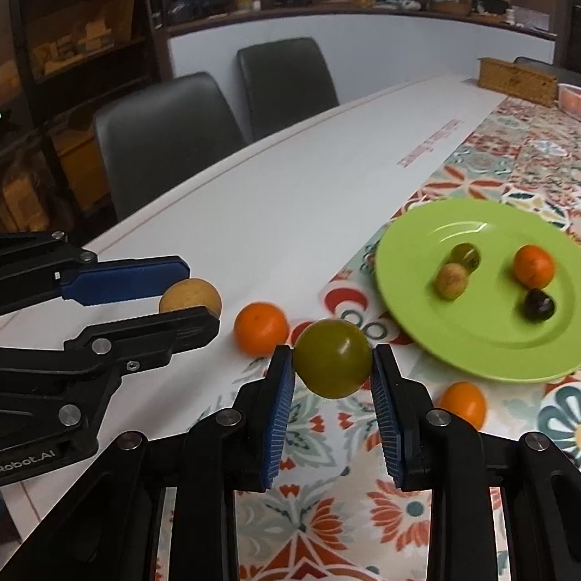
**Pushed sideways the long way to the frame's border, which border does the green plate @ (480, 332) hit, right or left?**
left

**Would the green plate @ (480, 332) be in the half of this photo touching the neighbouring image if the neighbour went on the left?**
no

